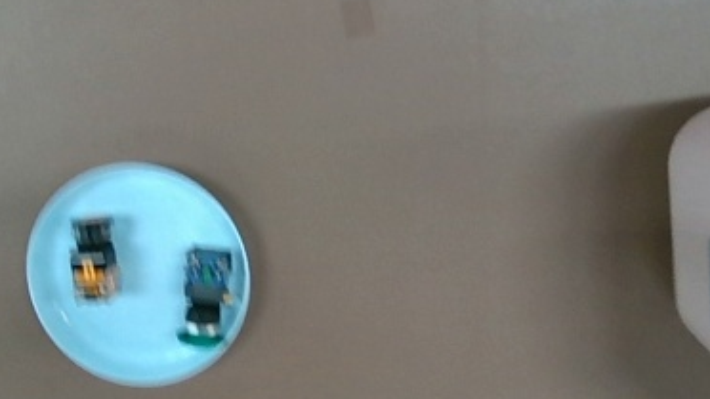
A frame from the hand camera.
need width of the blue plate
The blue plate: about 18.4 centimeters.

